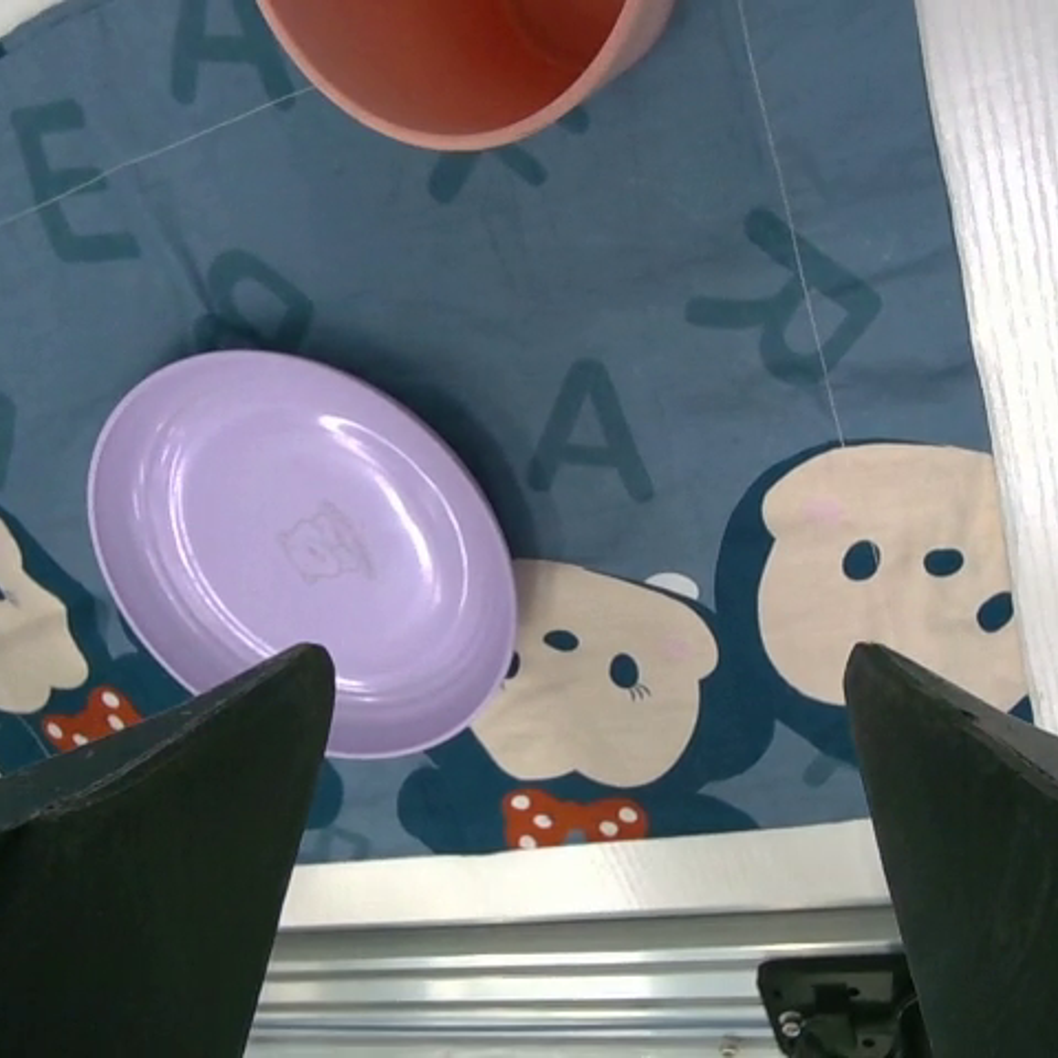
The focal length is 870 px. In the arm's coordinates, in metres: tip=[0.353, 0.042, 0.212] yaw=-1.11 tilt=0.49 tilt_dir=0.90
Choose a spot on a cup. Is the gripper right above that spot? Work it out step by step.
Cup: pixel (466, 54)
Spot straight below the gripper: (705, 379)
Offset right in the picture ~ -0.069 m
Offset up in the picture ~ 0.102 m
Picture right, in the arm's axes = (cos(yaw), sin(yaw)) = (cos(-1.11), sin(-1.11)) = (0.445, -0.896)
Picture up, in the arm's axes = (-sin(yaw), cos(yaw)) = (0.896, 0.445)
Move = offset right * picture right + offset up * picture up = -0.069 * (0.445, -0.896) + 0.102 * (0.896, 0.445) = (0.061, 0.107) m
Goal = tip + move = (0.353, 0.042) + (0.061, 0.107) = (0.414, 0.149) m
Distance to move = sqrt(0.061**2 + 0.107**2) = 0.123 m
Lined up (within 0.02 m)? 0.123 >= 0.02, so no
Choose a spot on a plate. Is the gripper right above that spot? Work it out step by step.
Plate: pixel (300, 552)
Spot straight below the gripper: (705, 379)
Offset right in the picture ~ -0.179 m
Offset up in the picture ~ -0.093 m
Picture right, in the arm's axes = (cos(yaw), sin(yaw)) = (cos(-1.11), sin(-1.11)) = (0.445, -0.896)
Picture up, in the arm's axes = (-sin(yaw), cos(yaw)) = (0.896, 0.445)
Move = offset right * picture right + offset up * picture up = -0.179 * (0.445, -0.896) + (-0.093) * (0.896, 0.445) = (-0.163, 0.119) m
Goal = tip + move = (0.353, 0.042) + (-0.163, 0.119) = (0.190, 0.161) m
Distance to move = sqrt((-0.163)**2 + 0.119**2) = 0.202 m
Lined up (within 0.02 m)? 0.202 >= 0.02, so no
